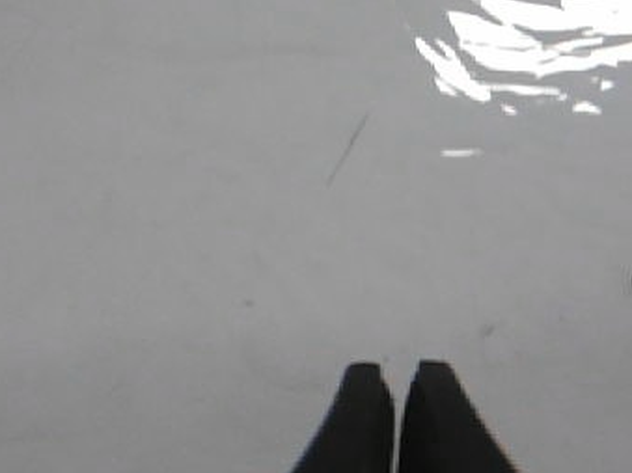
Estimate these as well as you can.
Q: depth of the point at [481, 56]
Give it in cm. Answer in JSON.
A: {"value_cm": 19.7}
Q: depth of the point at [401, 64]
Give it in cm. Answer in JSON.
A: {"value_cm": 19.8}
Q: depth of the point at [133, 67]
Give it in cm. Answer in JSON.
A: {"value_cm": 20.3}
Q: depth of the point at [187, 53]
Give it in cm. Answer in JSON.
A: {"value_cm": 20.3}
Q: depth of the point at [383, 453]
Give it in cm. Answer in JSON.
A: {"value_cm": 9.1}
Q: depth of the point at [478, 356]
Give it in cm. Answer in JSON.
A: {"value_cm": 18.3}
